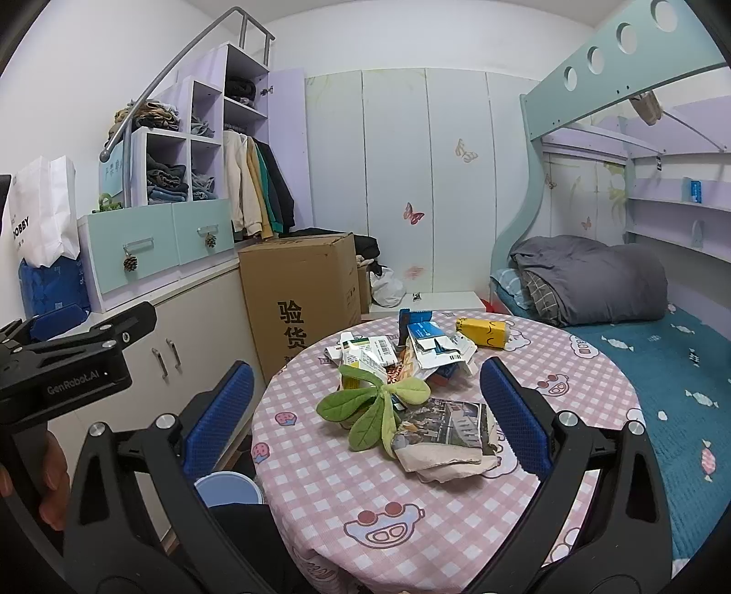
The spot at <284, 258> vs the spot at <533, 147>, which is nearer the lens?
spot at <284, 258>
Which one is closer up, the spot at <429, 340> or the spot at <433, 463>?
spot at <433, 463>
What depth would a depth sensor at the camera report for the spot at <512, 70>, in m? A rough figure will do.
1.26
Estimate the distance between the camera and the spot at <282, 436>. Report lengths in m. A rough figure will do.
0.29
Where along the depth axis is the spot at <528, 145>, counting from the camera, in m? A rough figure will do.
1.38
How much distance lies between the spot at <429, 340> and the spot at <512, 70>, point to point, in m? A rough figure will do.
1.91
